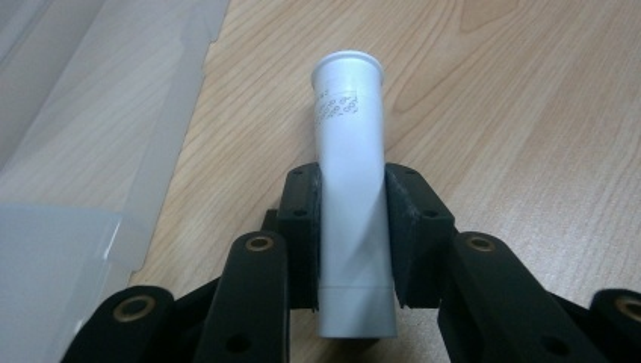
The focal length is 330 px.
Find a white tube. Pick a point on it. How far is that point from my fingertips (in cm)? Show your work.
Where the fingertips would meet: at (348, 203), depth: about 11.4 cm
White tube: at (348, 188), depth: about 8.7 cm
Forward = object depth - fingertip depth = 8.7 - 11.4 = -2.7 cm
Right of the fingertips: about -0.2 cm
Down from the fingertips: about -0.6 cm
Total distance = sqrt(forward^2 + right^2 + down^2) = sqrt((-2.7)^2 + (-0.2)^2 + (-0.6)^2) = 2.8 cm
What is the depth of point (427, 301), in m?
0.08
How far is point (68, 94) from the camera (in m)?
0.14
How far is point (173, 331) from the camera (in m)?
0.06
